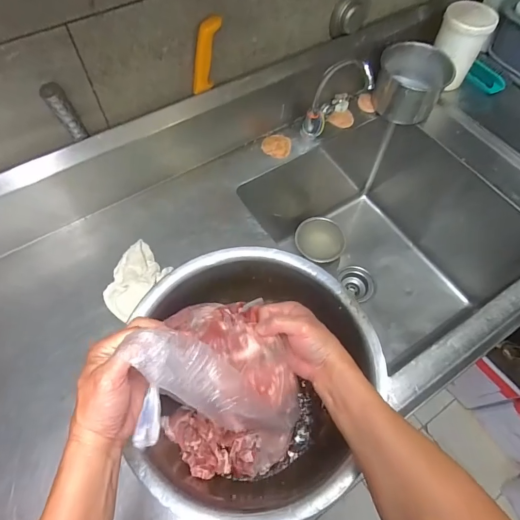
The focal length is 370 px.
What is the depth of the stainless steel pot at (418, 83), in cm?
94.7
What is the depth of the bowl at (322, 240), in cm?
117.5
